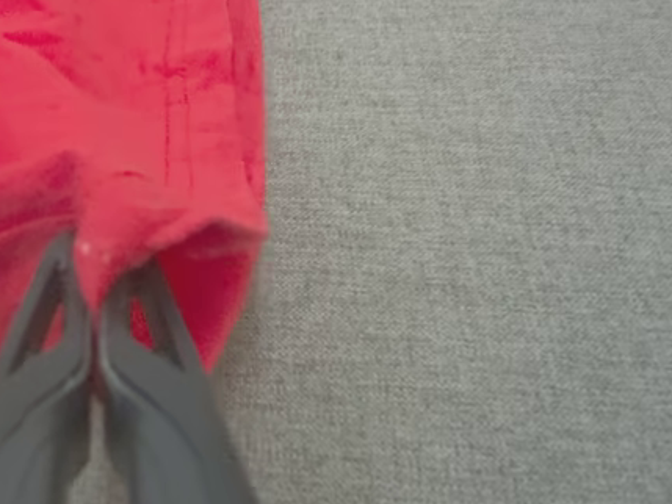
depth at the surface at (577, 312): 17.0cm
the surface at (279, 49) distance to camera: 21.3cm
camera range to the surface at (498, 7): 23.5cm
